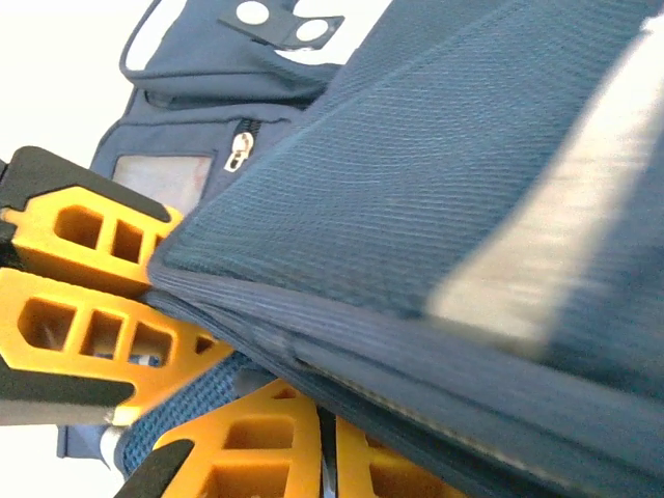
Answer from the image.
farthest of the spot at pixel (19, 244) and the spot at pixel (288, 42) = the spot at pixel (288, 42)
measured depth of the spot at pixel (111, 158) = 264 mm
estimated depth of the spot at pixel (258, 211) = 104 mm
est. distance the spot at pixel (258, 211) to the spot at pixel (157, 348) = 47 mm
